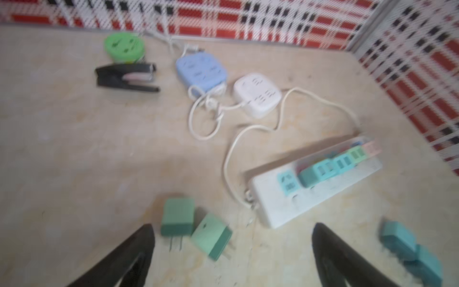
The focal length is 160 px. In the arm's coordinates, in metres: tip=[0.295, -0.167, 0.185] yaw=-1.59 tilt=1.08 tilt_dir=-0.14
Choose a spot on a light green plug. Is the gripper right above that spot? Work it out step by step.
Light green plug: pixel (211, 234)
Where the gripper would land: (207, 249)
Gap right in the picture ≈ 0.004 m
Gap up in the picture ≈ 0.016 m
Picture right, in the arm's axes = (cos(yaw), sin(yaw)) = (cos(-1.59), sin(-1.59)) = (-0.019, -1.000)
Picture up, in the arm's axes = (-sin(yaw), cos(yaw)) = (1.000, -0.019)
Move = gap right × picture right + gap up × picture up = 0.004 × (-0.019, -1.000) + 0.016 × (1.000, -0.019) = (0.016, -0.004) m
New position = tip + move = (0.295, -0.167) + (0.016, -0.004) = (0.311, -0.171) m
Distance to move = √(0.016² + (-0.004)²) = 0.016 m
Lined up (within 0.02 m)? 0.016 < 0.02, so yes
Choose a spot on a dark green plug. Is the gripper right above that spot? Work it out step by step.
Dark green plug: pixel (177, 216)
Where the gripper would land: (207, 249)
Gap right in the picture ≈ -0.044 m
Gap up in the picture ≈ 0.036 m
Picture right, in the arm's axes = (cos(yaw), sin(yaw)) = (cos(-1.59), sin(-1.59)) = (-0.019, -1.000)
Picture up, in the arm's axes = (-sin(yaw), cos(yaw)) = (1.000, -0.019)
Move = gap right × picture right + gap up × picture up = -0.044 × (-0.019, -1.000) + 0.036 × (1.000, -0.019) = (0.037, 0.043) m
New position = tip + move = (0.295, -0.167) + (0.037, 0.043) = (0.332, -0.124) m
Distance to move = √(0.037² + 0.043²) = 0.057 m
Lined up (within 0.02 m)? 0.057 ≥ 0.02, so no
